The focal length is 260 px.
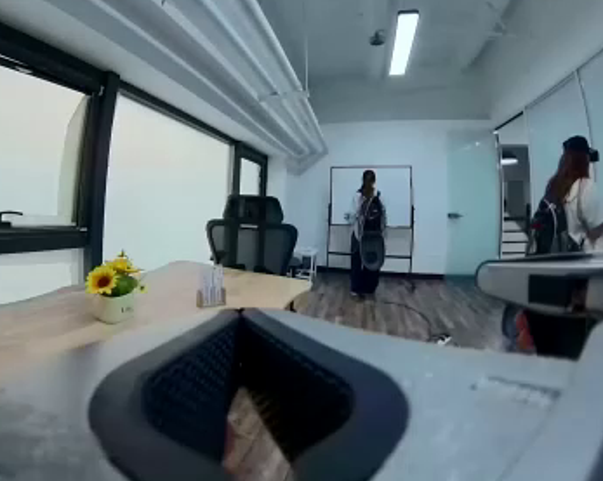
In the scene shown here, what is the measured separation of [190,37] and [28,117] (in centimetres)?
93.4

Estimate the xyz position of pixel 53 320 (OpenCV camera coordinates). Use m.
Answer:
(-0.663, 0.274, 0.538)

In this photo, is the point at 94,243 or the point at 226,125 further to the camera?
the point at 226,125

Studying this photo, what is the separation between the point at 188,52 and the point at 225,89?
0.51 meters

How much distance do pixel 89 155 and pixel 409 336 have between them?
2.68 m

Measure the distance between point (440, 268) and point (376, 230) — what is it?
4.960 ft

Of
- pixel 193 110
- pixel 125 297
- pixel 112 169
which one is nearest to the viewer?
pixel 125 297

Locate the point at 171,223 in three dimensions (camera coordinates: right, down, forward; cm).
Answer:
(-92.9, -9.7, 174.0)

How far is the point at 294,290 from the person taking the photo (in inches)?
46.35

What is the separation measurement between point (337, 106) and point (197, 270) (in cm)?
355.3

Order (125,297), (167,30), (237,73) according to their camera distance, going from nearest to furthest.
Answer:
(125,297)
(167,30)
(237,73)

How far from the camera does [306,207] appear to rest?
403.9 centimetres

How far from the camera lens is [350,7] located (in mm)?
2079

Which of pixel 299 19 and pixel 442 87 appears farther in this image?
pixel 442 87

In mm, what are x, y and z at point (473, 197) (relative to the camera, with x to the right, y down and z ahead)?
(2555, -518, 3717)

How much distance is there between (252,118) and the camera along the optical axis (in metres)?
2.22

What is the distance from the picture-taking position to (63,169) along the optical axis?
34.46 inches

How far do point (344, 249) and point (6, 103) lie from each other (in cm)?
397.9

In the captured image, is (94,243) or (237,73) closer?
(94,243)

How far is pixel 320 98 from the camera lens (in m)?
3.85

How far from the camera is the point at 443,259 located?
3.90m

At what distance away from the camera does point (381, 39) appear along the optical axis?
2.29 metres

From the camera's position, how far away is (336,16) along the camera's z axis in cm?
221.3
